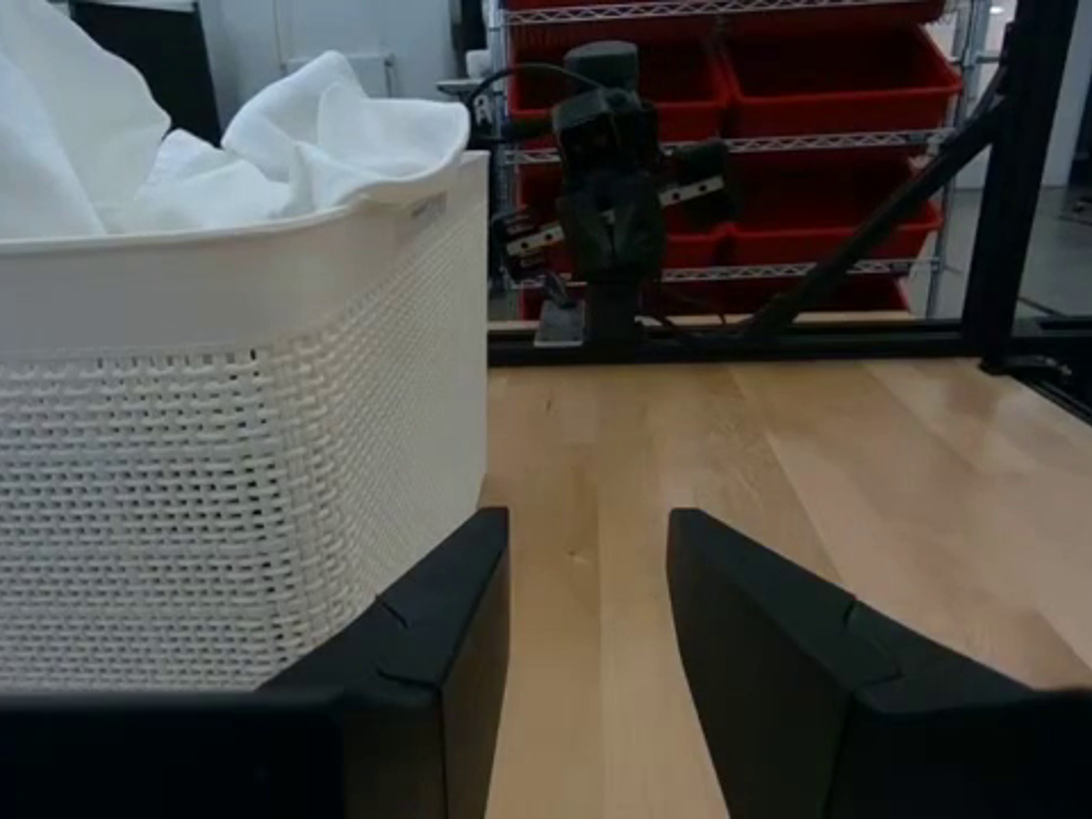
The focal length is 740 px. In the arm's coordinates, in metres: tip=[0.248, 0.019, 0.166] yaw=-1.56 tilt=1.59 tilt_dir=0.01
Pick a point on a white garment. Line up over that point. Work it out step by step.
White garment: pixel (17, 121)
Where the gripper would land: below the picture
Offset right in the picture: about -0.149 m
Offset up in the picture: about 0.119 m
Picture right, in the arm's axes = (cos(yaw), sin(yaw)) = (cos(-1.56), sin(-1.56)) = (0.011, -1.000)
Picture up, in the arm's axes = (-sin(yaw), cos(yaw)) = (1.000, 0.011)
Move = offset right * picture right + offset up * picture up = -0.149 * (0.011, -1.000) + 0.119 * (1.000, 0.011) = (0.117, 0.150) m
New position = tip + move = (0.248, 0.019) + (0.117, 0.150) = (0.365, 0.169) m
Length of the move = sqrt(0.117^2 + 0.150^2) = 0.190 m
Lined up before moving (within 0.02 m)? 0.190 >= 0.02, so no
